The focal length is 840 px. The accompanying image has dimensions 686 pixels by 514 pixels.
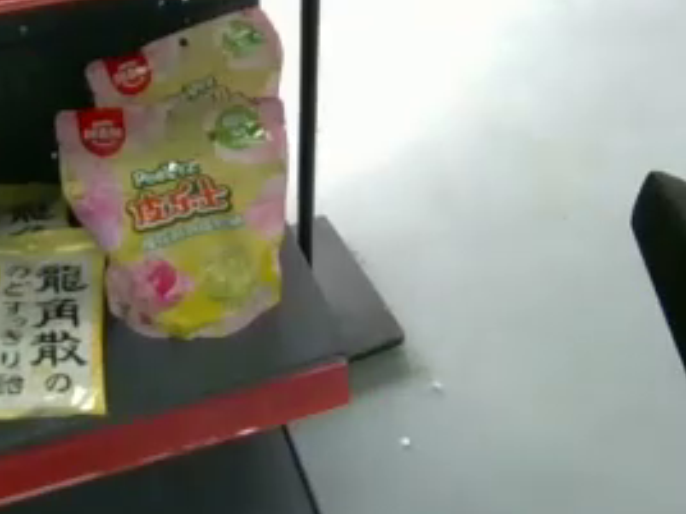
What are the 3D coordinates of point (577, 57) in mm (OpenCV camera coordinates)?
(513, -441, 1921)

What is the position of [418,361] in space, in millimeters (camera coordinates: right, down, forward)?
(117, 165, 1355)

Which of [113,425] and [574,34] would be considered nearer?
[113,425]

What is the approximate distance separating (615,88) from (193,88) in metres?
1.395

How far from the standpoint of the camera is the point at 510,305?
145.1cm

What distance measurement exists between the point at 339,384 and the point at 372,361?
0.619 metres

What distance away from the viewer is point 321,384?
0.721m

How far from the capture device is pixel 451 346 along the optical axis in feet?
4.545

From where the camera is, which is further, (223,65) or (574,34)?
(574,34)

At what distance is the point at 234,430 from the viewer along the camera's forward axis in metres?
0.704

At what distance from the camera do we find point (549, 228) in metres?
1.579

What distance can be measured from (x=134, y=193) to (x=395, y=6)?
4.898ft

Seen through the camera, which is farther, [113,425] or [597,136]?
[597,136]

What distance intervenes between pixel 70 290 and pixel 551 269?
99.4cm

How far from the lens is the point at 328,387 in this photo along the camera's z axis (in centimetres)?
72.4

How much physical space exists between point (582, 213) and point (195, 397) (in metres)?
1.101

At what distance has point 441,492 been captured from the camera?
1.222 m

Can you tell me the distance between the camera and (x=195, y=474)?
106.9cm

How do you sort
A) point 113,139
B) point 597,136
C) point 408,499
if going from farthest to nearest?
point 597,136 → point 408,499 → point 113,139

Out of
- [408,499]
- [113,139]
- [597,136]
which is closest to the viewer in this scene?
[113,139]

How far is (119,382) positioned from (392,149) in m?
1.079

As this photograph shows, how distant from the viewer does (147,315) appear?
2.286ft

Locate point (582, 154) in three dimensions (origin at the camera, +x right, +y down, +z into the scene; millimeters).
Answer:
(468, -202, 1723)
